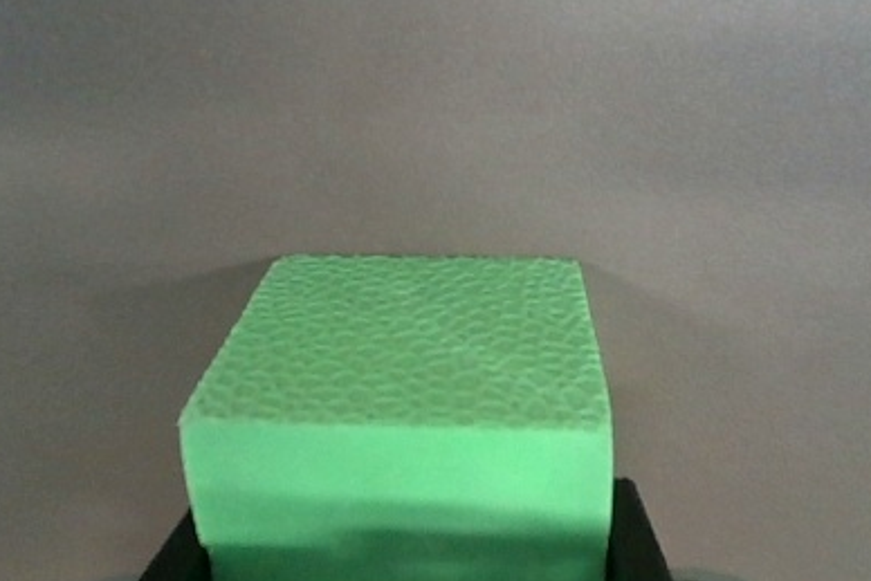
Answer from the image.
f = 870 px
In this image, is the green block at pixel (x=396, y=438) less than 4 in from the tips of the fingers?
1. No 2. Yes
2.
